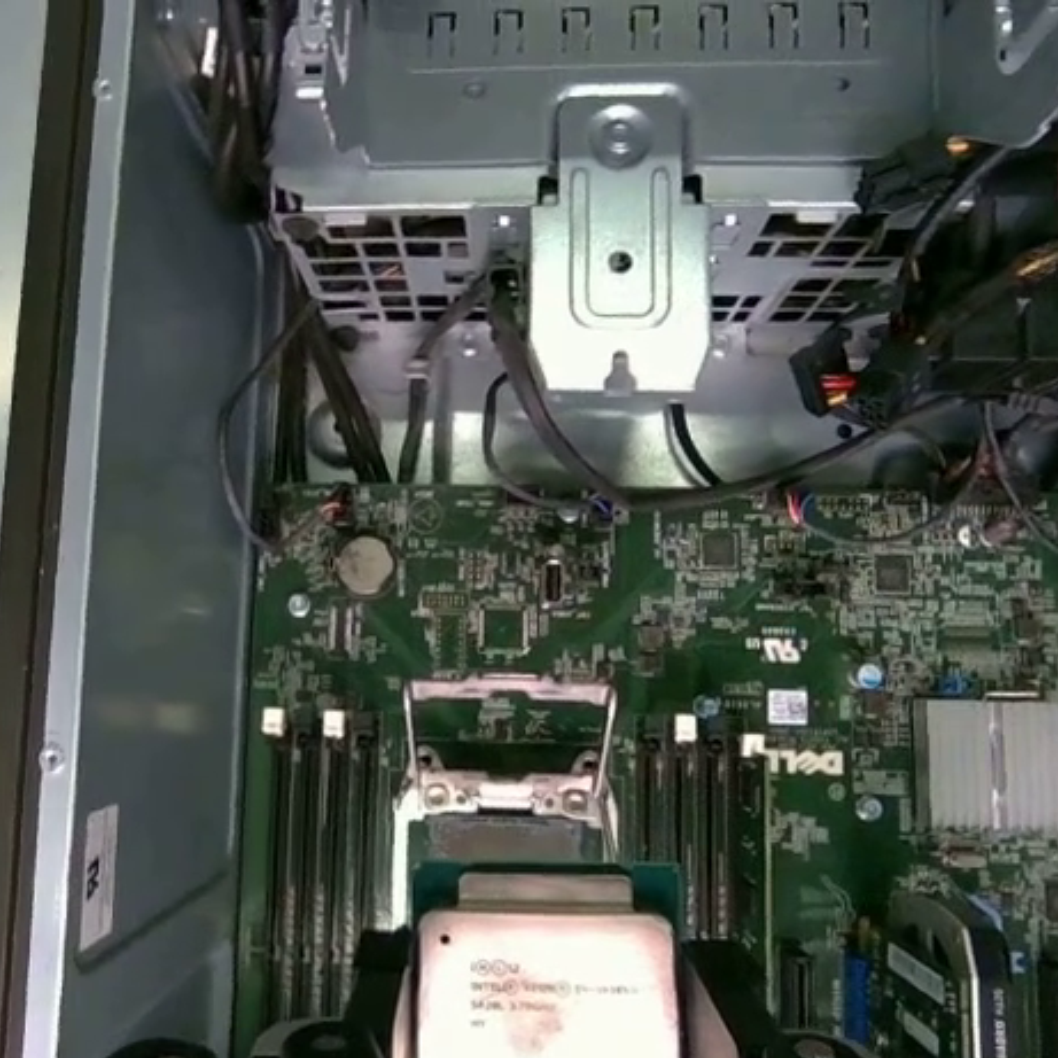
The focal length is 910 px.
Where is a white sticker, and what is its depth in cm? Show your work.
Position in the image: (99, 854)
Edge pixels: (95, 945), (102, 810)
Span in the image = √((102 − 95)² + (945 − 810)²) = 135 px
Real span ≈ 3.1 cm
Distance = focal length × real span ÷ span in the image = 910 × 3.1 ÷ 135 = 20.9 cm
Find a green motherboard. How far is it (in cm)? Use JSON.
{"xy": [880, 744], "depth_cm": 30.2}
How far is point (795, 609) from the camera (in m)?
0.309
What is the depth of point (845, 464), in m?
0.323
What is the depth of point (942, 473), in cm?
30.7
